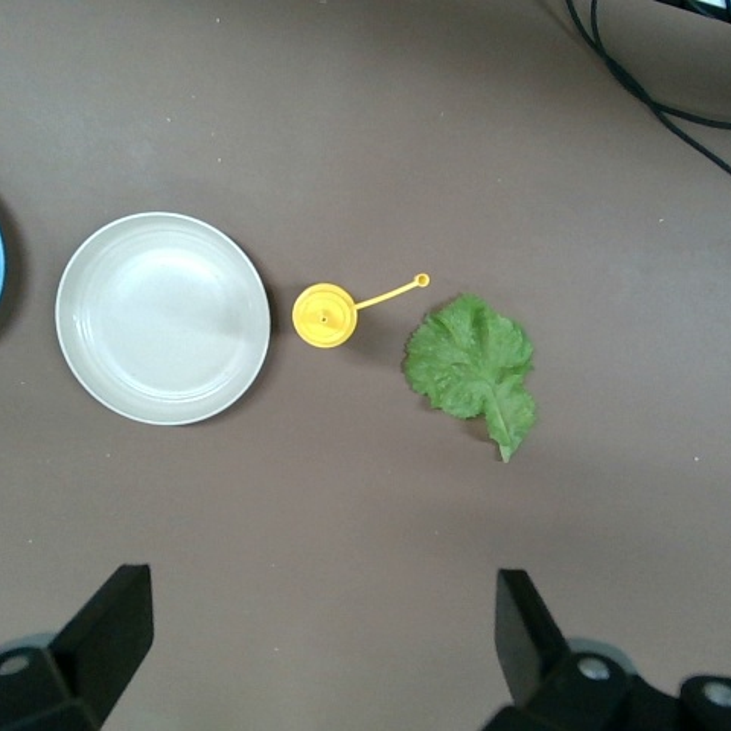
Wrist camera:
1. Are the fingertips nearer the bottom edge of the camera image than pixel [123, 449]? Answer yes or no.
Yes.
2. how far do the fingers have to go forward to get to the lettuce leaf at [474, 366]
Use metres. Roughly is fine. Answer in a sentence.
Along the gripper's pointing direction, the lettuce leaf at [474, 366] lies ahead of the fingertips by 0.42 m.
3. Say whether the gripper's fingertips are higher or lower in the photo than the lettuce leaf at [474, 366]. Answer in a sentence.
In the photo, the gripper's fingertips appear lower than the lettuce leaf at [474, 366].
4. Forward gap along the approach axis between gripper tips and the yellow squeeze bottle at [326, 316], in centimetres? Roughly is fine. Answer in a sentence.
The axial distance from the jaws to the yellow squeeze bottle at [326, 316] is 27 cm.
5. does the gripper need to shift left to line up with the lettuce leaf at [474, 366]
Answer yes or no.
no
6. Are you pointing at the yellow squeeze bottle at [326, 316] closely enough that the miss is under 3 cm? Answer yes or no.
no
